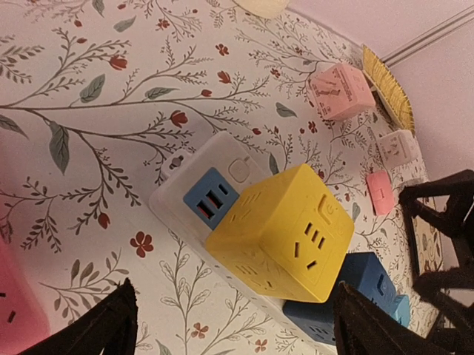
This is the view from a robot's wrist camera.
(1) Going to the strip located at (x=178, y=195) after the yellow cube located at (x=285, y=230), would the gripper head right or left?
A. right B. left
Solution: B
(2) From the camera's viewpoint, on which side of the yellow cube located at (x=285, y=230) is the strip located at (x=178, y=195) not located: left or right?
A. left B. right
Solution: B
